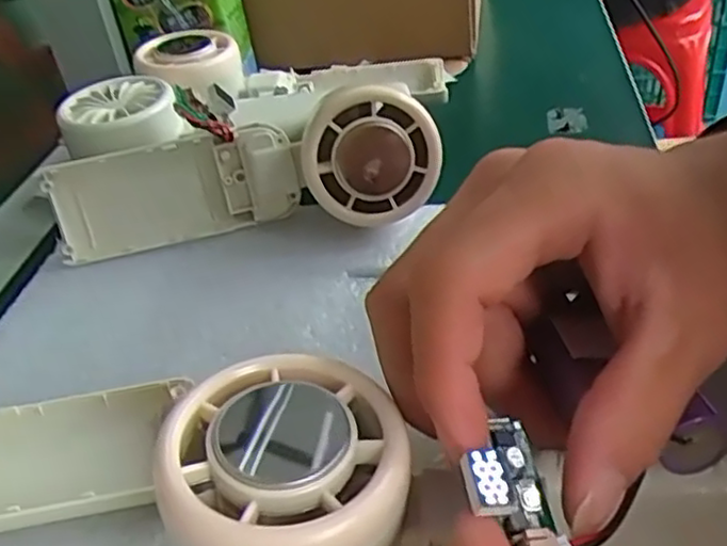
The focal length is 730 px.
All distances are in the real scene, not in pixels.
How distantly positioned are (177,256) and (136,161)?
0.043 metres

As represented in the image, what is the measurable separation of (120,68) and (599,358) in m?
0.372

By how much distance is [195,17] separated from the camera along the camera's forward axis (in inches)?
16.73

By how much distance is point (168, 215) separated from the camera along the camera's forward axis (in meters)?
0.316

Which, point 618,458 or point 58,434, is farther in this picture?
point 58,434

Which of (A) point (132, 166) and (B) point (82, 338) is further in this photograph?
(A) point (132, 166)

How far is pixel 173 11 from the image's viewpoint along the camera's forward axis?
0.424m

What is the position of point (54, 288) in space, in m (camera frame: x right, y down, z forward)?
(-0.129, 0.006, 0.306)

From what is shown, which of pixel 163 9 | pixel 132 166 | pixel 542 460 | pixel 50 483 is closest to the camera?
pixel 542 460

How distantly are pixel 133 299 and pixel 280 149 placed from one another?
0.281 ft

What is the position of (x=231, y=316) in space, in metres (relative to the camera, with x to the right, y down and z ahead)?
(-0.050, 0.016, 0.278)

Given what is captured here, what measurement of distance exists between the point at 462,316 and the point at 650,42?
1.272 metres

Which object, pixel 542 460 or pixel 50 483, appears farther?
pixel 50 483

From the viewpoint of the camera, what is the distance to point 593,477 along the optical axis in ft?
0.498

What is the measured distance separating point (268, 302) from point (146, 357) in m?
0.049

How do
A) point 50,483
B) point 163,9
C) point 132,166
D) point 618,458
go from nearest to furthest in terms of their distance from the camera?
1. point 618,458
2. point 50,483
3. point 132,166
4. point 163,9

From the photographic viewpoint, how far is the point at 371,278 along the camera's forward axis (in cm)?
28.9

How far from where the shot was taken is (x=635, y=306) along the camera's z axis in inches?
6.63

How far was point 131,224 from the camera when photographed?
0.313 meters

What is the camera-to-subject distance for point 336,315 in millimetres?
273

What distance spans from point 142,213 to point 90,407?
106 mm

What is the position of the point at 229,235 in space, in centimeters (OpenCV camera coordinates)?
(-5.8, -1.6, 31.8)

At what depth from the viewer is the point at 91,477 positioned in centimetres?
22.3
